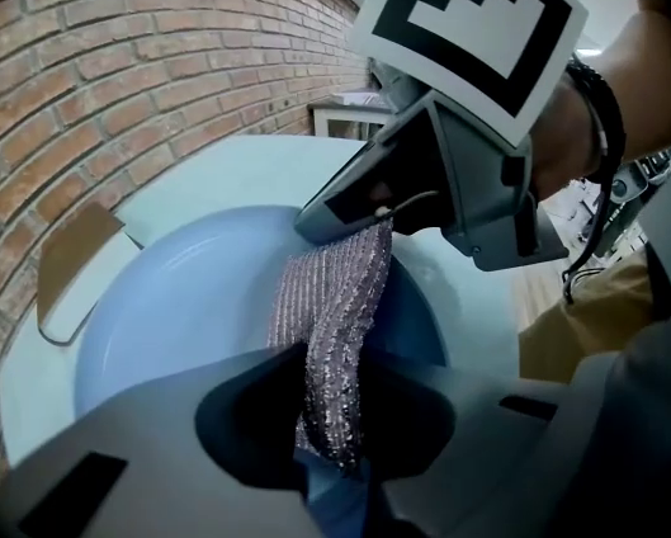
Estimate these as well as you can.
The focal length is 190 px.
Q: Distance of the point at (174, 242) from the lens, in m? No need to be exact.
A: From the viewpoint of this photo, the point at (174, 242) is 0.14 metres away.
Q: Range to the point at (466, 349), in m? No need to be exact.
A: From where the picture was taken, the point at (466, 349) is about 0.12 metres away.
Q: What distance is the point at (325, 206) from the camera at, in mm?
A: The point at (325, 206) lies at roughly 109 millimetres from the camera.
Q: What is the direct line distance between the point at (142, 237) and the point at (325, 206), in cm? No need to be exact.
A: A straight line from the point at (142, 237) to the point at (325, 206) would be 27 centimetres long.
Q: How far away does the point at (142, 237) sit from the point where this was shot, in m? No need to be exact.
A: The distance between the lens and the point at (142, 237) is 0.19 metres.
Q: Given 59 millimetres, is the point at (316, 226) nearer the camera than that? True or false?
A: False.
